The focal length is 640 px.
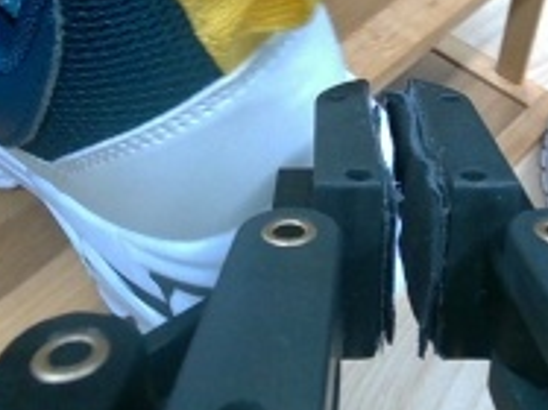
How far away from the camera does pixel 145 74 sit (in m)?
0.113

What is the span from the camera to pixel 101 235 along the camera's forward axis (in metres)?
0.143

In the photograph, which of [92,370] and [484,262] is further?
[484,262]

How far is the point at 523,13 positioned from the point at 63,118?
0.340 m

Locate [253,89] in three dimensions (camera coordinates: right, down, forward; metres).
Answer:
(-0.004, -0.021, 0.118)

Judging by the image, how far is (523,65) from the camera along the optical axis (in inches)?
16.19

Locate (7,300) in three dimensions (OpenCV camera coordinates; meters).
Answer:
(-0.070, 0.025, 0.179)

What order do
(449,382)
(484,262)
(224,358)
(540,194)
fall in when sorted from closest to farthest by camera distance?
(224,358)
(484,262)
(449,382)
(540,194)

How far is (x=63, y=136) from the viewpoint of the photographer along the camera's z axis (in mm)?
125

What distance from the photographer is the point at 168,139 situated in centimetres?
12.0

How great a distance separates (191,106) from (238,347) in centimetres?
6.4

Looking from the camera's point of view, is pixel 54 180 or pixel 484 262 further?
pixel 54 180

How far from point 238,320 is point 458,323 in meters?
0.040

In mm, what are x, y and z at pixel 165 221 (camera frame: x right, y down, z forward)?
(-22, 3, 133)

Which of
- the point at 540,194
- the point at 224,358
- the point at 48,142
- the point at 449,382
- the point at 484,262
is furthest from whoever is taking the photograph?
the point at 540,194

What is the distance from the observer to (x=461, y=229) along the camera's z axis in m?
0.085

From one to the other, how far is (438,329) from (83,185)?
0.252 ft

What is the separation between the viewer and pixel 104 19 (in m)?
0.108

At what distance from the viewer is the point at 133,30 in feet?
0.359

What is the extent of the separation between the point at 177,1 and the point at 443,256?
0.198ft

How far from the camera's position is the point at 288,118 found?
0.359ft

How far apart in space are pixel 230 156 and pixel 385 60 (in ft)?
0.355
